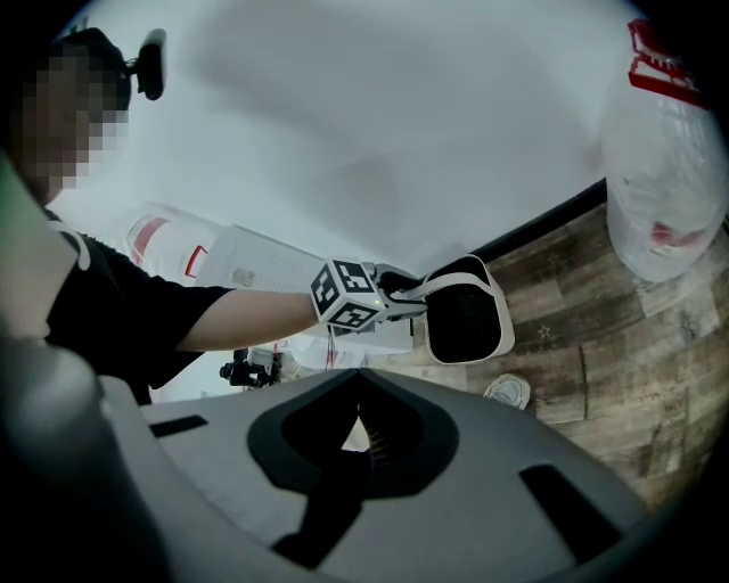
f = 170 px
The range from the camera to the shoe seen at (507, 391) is three hundred fifty-seven millimetres.
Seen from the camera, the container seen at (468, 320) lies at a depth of four hundred thirty-seven millimetres.
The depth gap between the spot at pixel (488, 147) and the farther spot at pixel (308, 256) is three hundred sixty-eight millimetres.
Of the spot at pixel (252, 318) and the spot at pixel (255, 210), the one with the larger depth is the spot at pixel (255, 210).
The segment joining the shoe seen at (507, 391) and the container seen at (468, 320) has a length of two hundred forty millimetres.
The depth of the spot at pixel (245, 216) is four hundred forty-seven millimetres.
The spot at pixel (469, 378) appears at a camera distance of four hundred ninety-six millimetres.
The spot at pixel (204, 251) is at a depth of four hundred thirty-seven millimetres.
